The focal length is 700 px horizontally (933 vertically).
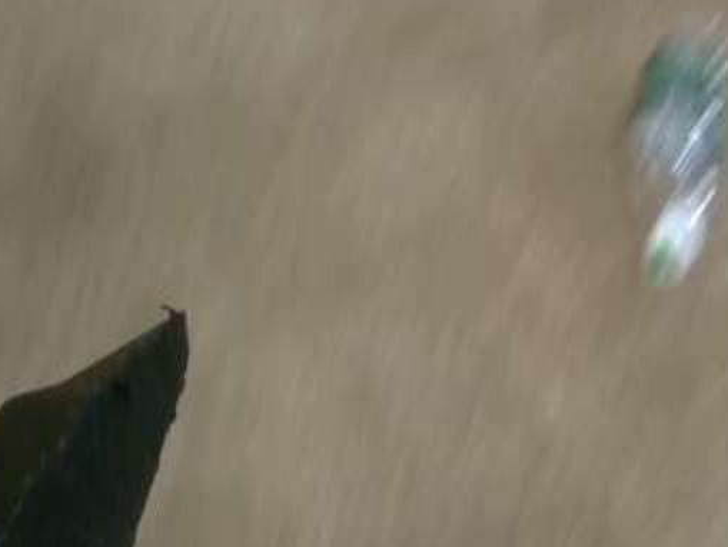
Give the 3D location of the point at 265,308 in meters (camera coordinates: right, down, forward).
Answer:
(-0.068, 0.019, 0.489)

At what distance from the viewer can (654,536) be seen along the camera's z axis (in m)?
0.40

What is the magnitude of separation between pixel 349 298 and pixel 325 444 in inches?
3.69

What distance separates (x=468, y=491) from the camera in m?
0.42

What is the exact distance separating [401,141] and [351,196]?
6.8cm

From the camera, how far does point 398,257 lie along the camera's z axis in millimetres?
520

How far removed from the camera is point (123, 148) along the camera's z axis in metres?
0.57

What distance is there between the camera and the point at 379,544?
0.40 m

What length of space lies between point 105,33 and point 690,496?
56.0cm

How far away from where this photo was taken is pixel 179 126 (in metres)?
0.59

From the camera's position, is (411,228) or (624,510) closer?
(624,510)

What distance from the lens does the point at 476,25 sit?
0.69m

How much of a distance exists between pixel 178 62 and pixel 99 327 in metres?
0.23

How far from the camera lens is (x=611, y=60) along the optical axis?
2.203ft

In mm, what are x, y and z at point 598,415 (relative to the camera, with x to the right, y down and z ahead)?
(156, 71, 448)

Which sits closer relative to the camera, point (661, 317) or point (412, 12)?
point (661, 317)

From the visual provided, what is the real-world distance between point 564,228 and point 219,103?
29.7 cm

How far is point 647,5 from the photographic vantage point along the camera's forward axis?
731 millimetres

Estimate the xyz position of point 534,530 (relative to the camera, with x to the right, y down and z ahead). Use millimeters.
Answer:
(102, 116, 402)

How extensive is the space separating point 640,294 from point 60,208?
433 millimetres
